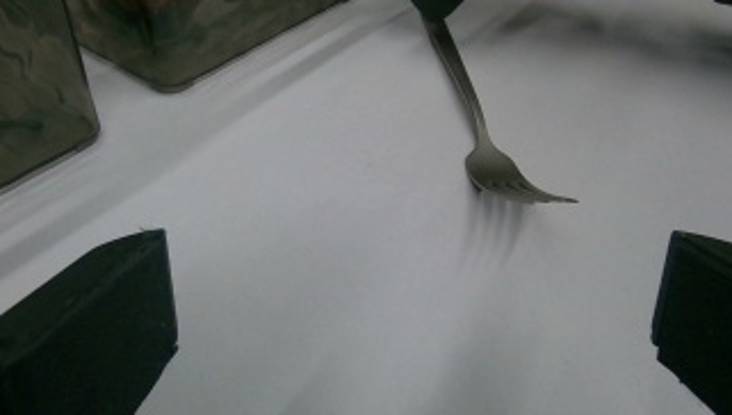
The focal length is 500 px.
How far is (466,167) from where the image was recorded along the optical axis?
21.0 cm

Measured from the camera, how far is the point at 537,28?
1.021 ft

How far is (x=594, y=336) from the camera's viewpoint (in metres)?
0.162

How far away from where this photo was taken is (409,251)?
0.576 feet

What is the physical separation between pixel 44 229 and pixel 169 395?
7.4 centimetres

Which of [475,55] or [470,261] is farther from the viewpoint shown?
[475,55]

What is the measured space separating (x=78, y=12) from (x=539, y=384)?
23.3 cm

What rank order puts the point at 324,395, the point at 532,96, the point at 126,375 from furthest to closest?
the point at 532,96 > the point at 324,395 > the point at 126,375

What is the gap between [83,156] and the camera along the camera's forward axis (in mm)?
185

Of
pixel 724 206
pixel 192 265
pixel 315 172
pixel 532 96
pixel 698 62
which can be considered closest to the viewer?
pixel 192 265

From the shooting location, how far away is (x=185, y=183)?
0.601 feet

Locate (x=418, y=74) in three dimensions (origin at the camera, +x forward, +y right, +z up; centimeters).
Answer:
(25.7, 2.7, 6.9)

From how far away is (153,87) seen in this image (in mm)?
218

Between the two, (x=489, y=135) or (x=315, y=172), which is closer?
(x=315, y=172)

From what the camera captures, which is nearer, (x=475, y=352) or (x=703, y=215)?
(x=475, y=352)

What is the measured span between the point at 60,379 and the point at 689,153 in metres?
0.273

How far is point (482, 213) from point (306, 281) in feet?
0.248

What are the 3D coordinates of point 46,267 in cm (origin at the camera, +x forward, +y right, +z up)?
(15.2, -9.8, -1.9)

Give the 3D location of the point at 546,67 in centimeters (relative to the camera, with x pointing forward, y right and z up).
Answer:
(28.0, 10.2, 7.9)

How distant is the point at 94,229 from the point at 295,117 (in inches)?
3.66

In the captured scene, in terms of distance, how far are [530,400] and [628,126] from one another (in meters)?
0.168

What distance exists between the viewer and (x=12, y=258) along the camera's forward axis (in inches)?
5.98

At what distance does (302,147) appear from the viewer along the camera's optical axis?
0.205 meters
